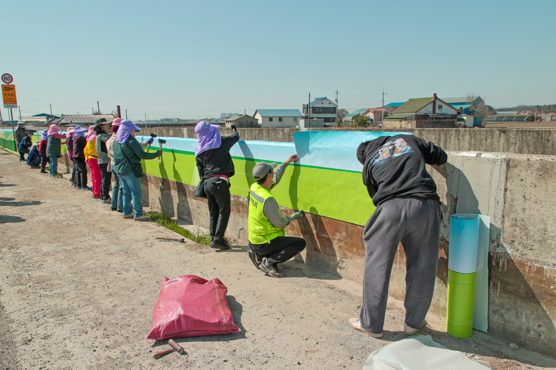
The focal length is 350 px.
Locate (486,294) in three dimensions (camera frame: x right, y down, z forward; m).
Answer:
(1.63, 0.85, 2.73)

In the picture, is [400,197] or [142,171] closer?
[400,197]

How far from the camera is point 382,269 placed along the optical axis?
8.52 ft

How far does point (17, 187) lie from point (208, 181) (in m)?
8.22

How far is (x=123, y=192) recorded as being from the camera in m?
7.09

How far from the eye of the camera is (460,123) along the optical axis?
35.4 meters

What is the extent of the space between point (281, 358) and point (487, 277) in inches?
66.8

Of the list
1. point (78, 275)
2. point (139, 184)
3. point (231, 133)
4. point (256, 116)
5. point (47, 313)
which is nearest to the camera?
point (47, 313)

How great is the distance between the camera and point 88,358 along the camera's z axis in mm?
2579

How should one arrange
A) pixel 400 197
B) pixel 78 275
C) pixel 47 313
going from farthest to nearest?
pixel 78 275 → pixel 47 313 → pixel 400 197

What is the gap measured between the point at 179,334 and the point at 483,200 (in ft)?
8.47

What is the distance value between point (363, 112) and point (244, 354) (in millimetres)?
77338

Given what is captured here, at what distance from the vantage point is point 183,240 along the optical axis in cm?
531

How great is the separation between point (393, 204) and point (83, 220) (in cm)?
594

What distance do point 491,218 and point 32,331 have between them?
12.6ft

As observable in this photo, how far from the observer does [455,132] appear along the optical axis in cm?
477

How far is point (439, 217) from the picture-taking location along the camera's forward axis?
2556 millimetres

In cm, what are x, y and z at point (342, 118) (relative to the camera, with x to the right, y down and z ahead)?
(1242, -1274, 6705)

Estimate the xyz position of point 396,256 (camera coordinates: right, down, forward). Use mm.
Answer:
(1106, 669, 3269)

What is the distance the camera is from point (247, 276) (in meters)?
3.98

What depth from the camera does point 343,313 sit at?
312cm

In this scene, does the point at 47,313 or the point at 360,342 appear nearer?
the point at 360,342

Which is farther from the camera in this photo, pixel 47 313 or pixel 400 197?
pixel 47 313
